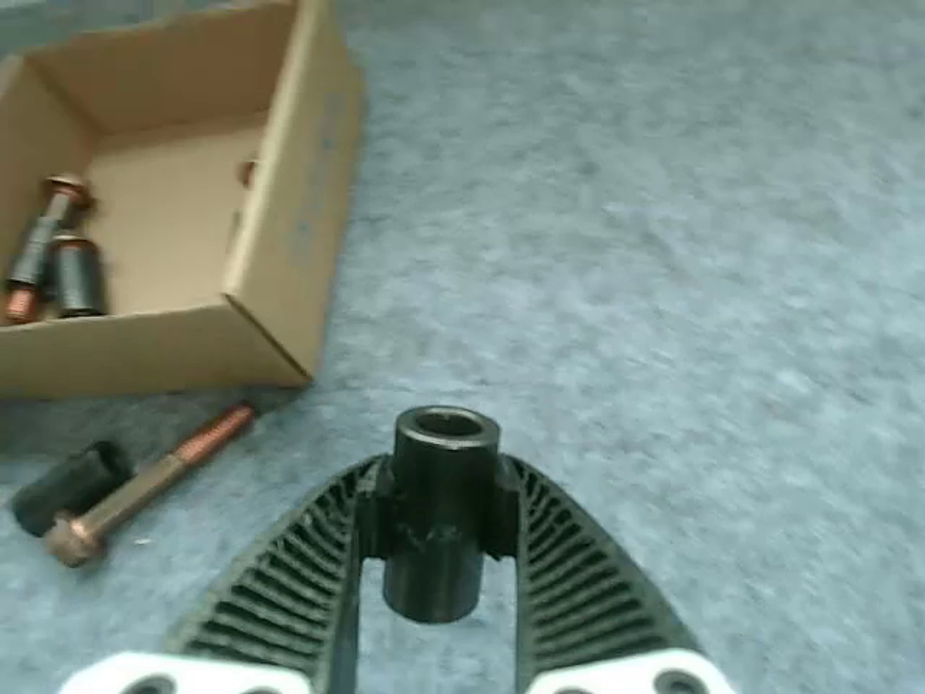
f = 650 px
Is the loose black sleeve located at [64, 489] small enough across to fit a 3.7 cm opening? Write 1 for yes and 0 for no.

1

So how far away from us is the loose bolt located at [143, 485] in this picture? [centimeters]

It's 21.6 cm away.

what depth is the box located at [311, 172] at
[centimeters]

Roughly 23.8 cm.

